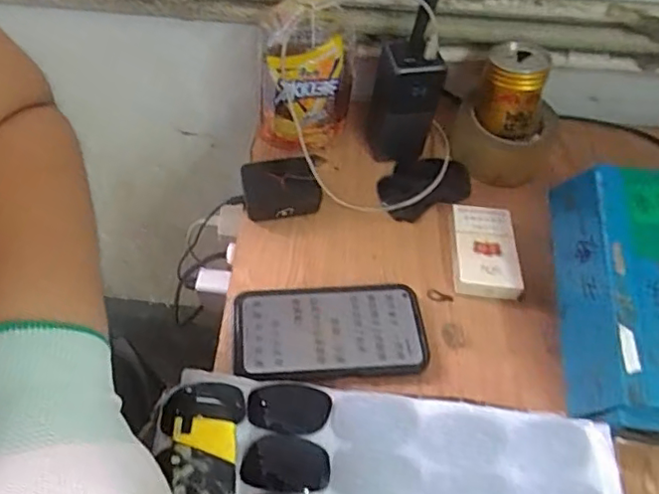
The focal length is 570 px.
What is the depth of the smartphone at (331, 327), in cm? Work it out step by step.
Edges: (233, 338), (424, 329)
Physical size across the line of sight ≈ 16.5 cm
Size in the image = √((424 − 233)² + (338 − 329)²) = 191 px
Distance = focal length × physical size / size in the image = 570 × 16.5 / 191 = 49.2 cm
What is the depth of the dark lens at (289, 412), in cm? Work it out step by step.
Edges: (246, 404), (331, 412)
Physical size across the line of sight ≈ 5.7 cm
Size in the image = √((331 − 246)² + (412 − 404)²) = 85 px
Distance = focal length × physical size / size in the image = 570 × 5.7 / 85 = 38.2 cm
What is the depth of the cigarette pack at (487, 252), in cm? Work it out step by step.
Edges: (487, 207), (487, 298)
Physical size across the line of sight ≈ 8.7 cm
Size in the image = 298 − 207 = 91 px
Distance = focal length × physical size / size in the image = 570 × 8.7 / 91 = 54.5 cm
